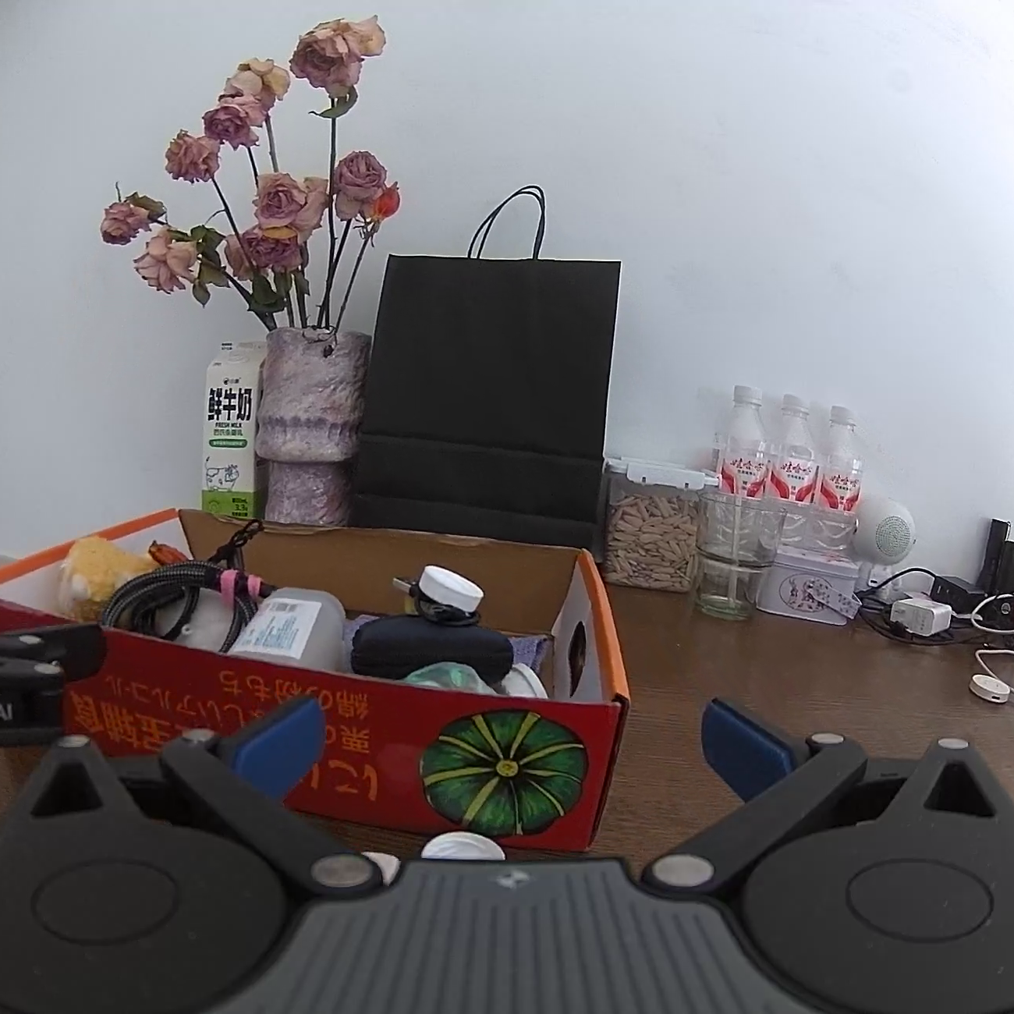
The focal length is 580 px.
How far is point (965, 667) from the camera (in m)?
0.43
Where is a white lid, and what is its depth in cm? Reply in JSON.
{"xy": [442, 586], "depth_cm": 26.5}
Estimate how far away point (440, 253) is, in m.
0.64
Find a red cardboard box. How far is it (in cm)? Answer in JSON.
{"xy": [412, 758], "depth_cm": 20.0}
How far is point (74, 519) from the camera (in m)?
0.82
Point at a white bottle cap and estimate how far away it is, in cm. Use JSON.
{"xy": [455, 843], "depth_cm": 19.7}
